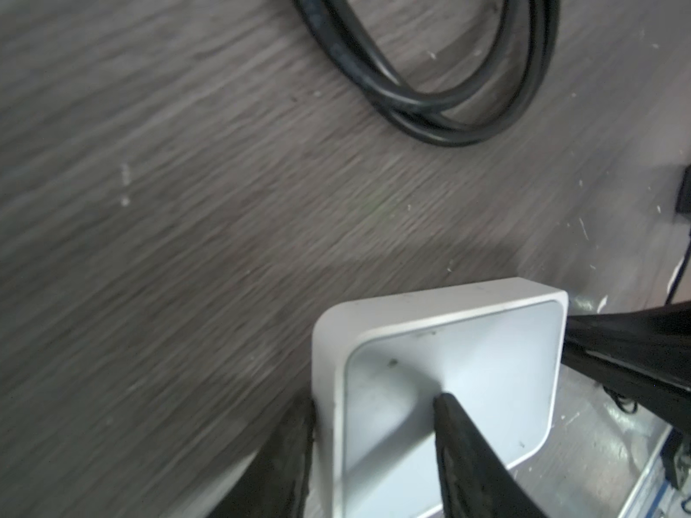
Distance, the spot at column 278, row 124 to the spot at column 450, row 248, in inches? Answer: Approx. 3.0 in.
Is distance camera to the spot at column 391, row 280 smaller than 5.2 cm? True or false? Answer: False.
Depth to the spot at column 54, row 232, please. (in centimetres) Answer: Approx. 6.9 cm.
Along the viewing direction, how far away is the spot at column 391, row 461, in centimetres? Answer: Approx. 8.8 cm.
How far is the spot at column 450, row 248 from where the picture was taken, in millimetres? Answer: Approx. 113 mm.
